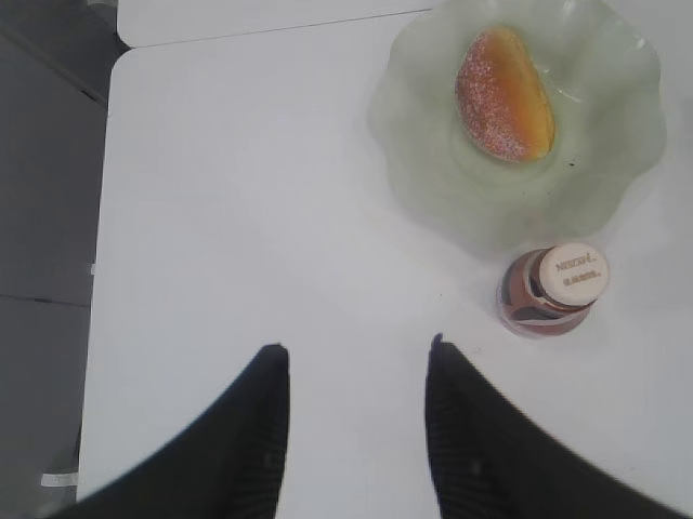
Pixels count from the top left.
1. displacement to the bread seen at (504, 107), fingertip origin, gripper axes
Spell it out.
right eleven centimetres, then up two centimetres, then forward thirty-one centimetres
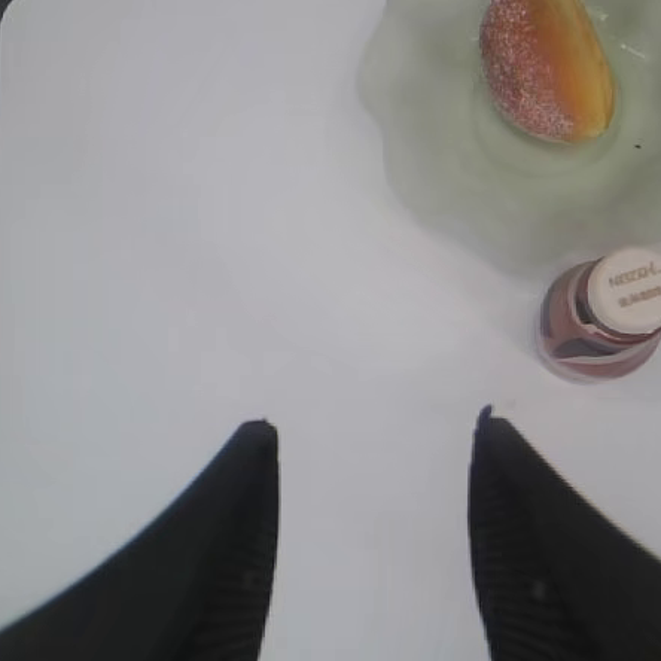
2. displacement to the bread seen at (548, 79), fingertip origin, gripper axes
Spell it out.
right ten centimetres, then up three centimetres, then forward thirty-one centimetres
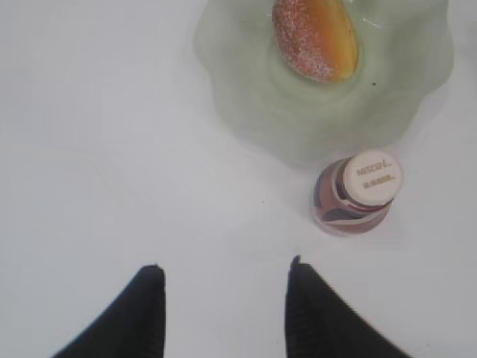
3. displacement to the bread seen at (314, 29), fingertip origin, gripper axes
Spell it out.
right eight centimetres, then up four centimetres, then forward thirty-two centimetres
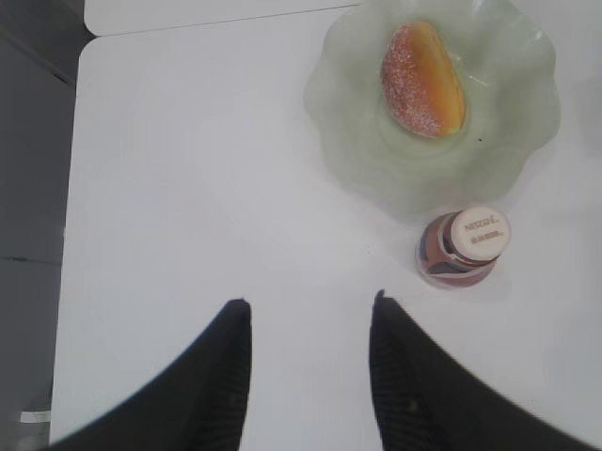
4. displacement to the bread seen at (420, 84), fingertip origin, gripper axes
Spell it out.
right ten centimetres, then up three centimetres, then forward thirty-one centimetres
